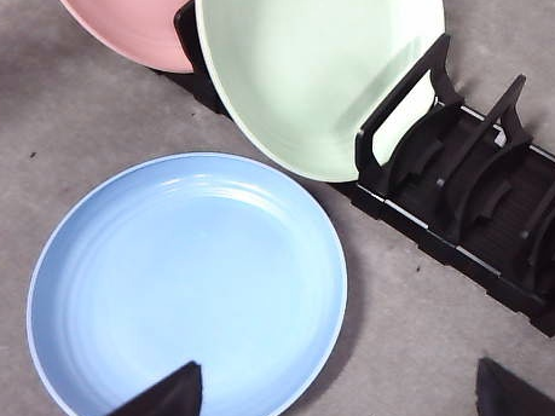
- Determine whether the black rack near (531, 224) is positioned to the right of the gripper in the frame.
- yes
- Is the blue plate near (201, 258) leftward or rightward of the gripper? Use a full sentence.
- To bring the tool in line with the blue plate near (201, 258), nudge it left.
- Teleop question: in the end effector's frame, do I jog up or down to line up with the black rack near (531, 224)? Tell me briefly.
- Move the gripper down.
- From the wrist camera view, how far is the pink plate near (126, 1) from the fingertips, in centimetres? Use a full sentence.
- The gap between the jaw tips and the pink plate near (126, 1) is about 37.8 cm.
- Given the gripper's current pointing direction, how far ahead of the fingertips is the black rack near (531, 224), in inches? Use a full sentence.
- Depth-wise, along the approach, the black rack near (531, 224) lies in front of the fingers by 7.5 in.
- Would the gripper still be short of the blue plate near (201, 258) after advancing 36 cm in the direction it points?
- no
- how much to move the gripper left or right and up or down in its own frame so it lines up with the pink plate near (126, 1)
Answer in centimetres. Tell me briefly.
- Move the gripper 15.4 cm left and 9.4 cm up.
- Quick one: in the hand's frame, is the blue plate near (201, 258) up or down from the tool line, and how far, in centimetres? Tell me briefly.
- It's 7.0 cm down.
